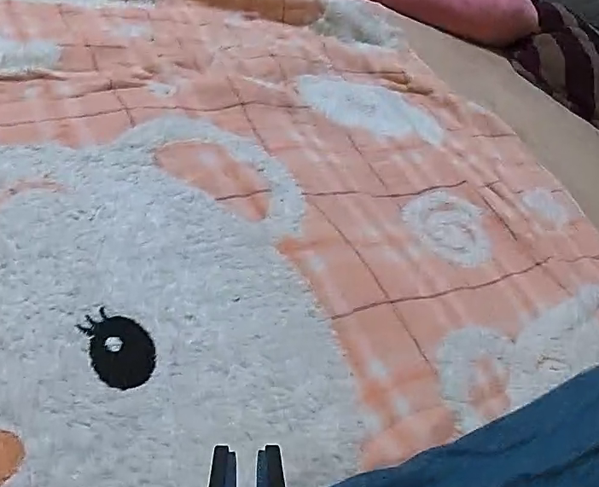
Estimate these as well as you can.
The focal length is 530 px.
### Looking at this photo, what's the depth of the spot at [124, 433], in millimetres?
155

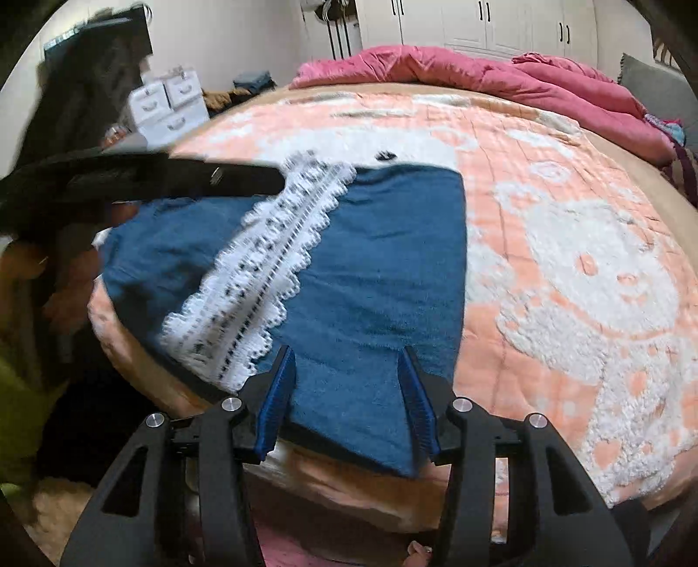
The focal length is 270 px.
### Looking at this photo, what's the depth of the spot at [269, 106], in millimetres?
639

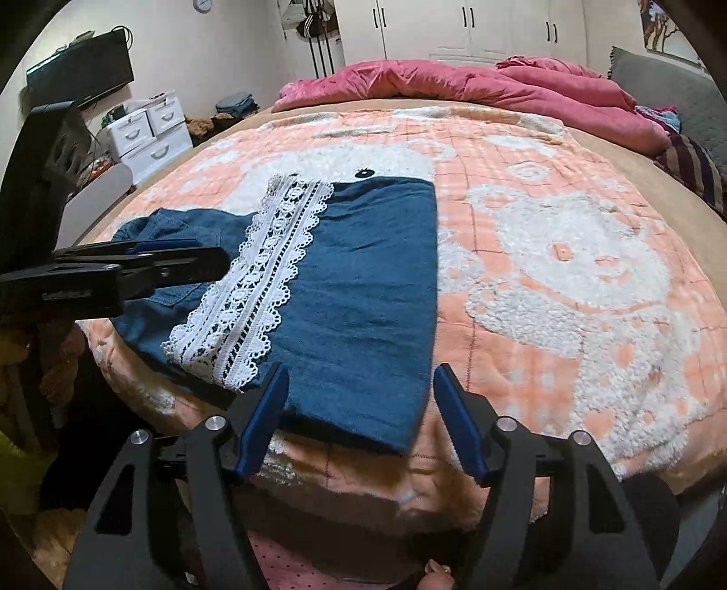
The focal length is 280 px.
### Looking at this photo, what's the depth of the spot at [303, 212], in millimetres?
229

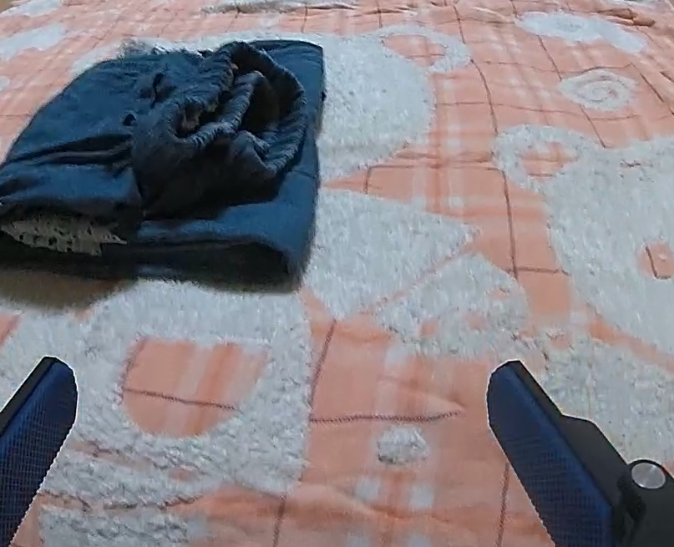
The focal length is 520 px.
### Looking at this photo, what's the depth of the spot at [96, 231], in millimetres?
228

